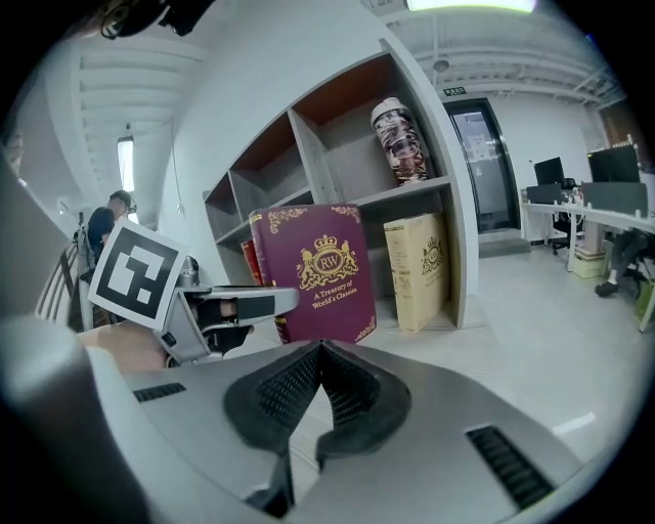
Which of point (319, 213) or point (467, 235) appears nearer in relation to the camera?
point (319, 213)

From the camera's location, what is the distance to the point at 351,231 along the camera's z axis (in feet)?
0.759

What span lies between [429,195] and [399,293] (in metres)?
0.234

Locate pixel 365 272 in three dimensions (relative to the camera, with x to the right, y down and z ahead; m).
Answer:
(0.066, 0.014, 0.246)

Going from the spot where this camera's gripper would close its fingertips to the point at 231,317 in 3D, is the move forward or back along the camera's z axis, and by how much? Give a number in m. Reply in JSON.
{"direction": "forward", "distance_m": 0.026}

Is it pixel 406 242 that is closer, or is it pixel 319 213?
pixel 319 213

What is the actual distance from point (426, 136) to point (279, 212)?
322mm

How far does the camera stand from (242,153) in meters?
0.377

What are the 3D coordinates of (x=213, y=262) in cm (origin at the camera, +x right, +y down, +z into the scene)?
(-86.6, -1.2, 104.2)

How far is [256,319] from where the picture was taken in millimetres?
142

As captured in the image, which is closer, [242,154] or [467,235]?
[467,235]

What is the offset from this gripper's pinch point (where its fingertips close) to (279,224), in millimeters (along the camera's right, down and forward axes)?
(-48, -101, 73)

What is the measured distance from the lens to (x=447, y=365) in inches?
6.99

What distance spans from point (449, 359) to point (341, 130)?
56.1 centimetres

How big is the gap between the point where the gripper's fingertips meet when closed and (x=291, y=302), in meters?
0.074

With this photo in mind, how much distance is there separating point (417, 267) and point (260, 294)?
10.41 inches

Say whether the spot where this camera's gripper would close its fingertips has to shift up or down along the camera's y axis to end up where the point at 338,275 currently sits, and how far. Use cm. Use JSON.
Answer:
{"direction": "up", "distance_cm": 3.6}

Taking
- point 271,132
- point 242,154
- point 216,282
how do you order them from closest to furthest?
point 271,132 < point 242,154 < point 216,282

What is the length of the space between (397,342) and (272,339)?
12.98 inches

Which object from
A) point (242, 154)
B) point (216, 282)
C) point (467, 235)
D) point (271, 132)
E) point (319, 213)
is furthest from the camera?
point (216, 282)

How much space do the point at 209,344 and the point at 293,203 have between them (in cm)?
35.5

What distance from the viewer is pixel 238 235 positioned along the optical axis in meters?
0.645

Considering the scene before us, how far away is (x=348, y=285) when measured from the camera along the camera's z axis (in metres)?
0.227

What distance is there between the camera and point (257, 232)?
0.171 metres

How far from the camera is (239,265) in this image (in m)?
0.729

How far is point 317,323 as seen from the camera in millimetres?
199

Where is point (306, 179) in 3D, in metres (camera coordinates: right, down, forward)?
(-0.059, -0.264, 0.446)
